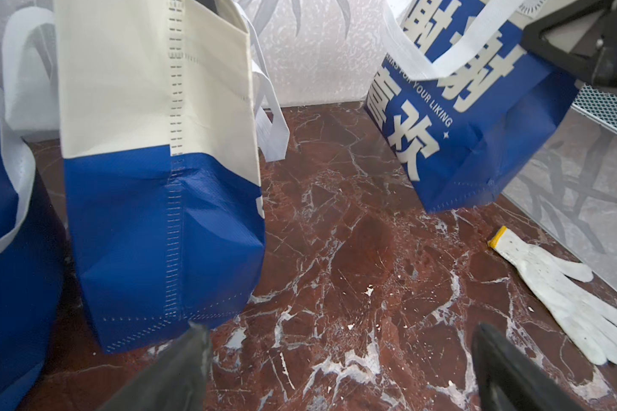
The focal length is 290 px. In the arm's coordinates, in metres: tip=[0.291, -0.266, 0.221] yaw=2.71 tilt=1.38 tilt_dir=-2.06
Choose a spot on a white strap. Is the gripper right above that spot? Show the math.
White strap: at (17, 173)
Where the gripper would land: below the image
Error right in the image ≈ -0.199 m
Error up in the image ≈ 0.104 m
Image right, in the arm's axes = (cos(yaw), sin(yaw)) = (cos(2.71), sin(2.71)) = (-0.908, 0.418)
Image up, in the arm's axes = (-sin(yaw), cos(yaw)) = (-0.418, -0.908)
Move = error right × image right + error up × image up = -0.199 × (-0.908, 0.418) + 0.104 × (-0.418, -0.908) = (0.137, -0.178) m
Goal = tip + move = (0.291, -0.266) + (0.137, -0.178) = (0.428, -0.444) m
Length of the move = √(0.137² + (-0.178)²) = 0.225 m
Lined up (within 0.02 m)? 0.225 ≥ 0.02, so no
